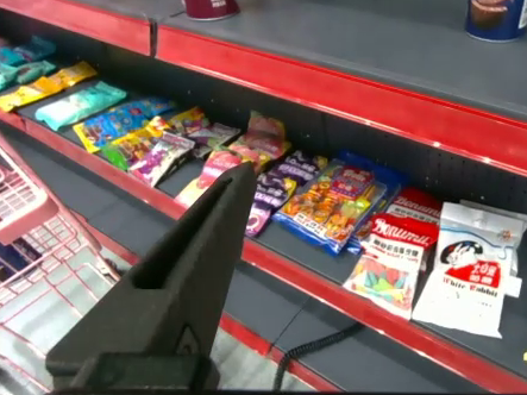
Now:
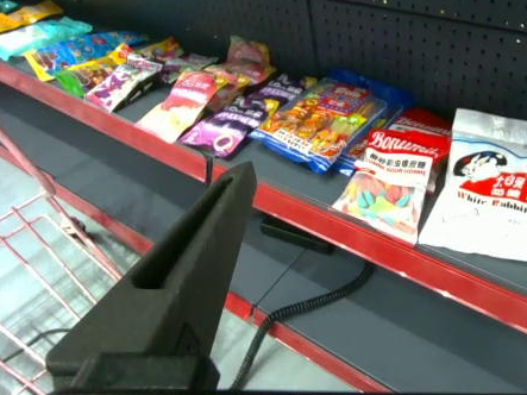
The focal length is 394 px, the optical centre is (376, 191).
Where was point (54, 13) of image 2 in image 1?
[89, 76]
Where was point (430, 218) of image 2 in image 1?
[421, 297]
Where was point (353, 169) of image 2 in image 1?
[360, 249]
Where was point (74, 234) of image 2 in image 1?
[107, 274]
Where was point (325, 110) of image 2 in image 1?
[335, 193]
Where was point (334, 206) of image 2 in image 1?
[345, 285]
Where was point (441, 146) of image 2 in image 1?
[431, 235]
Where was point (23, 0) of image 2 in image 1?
[59, 61]
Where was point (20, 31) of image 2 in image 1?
[65, 100]
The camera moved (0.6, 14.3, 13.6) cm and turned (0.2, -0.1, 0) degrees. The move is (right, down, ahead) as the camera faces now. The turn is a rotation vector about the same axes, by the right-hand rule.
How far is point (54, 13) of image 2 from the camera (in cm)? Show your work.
In image 1: (89, 76)
Lens distortion: small
With the camera's turn undone = (89, 76) rotated by (-0.2, 0.1, 0) degrees = (90, 78)
Parallax in y = 78 - 13 = 65 px
Pixels from centre = 78 - 191 = -113 px
Depth = (focal length * move down - pixels from centre * move ahead) / parallax = (394 * 14.3 - (-113) * 13.6) / 65 = (5634.2 - (-1536.8)) / 65 = 7171 / 65 = 110.3 cm
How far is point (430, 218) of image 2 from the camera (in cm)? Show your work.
In image 1: (421, 297)
Lens distortion: small
With the camera's turn undone = (421, 297) rotated by (-0.2, 0.1, 0) degrees = (422, 298)
Parallax in y = 298 - 218 = 80 px
Pixels from centre = 298 - 191 = 107 px
Depth = (focal length * move down - pixels from centre * move ahead) / parallax = (394 * 14.3 - 107 * 13.6) / 80 = (5634.2 - 1455.2) / 80 = 4179 / 80 = 52.2 cm
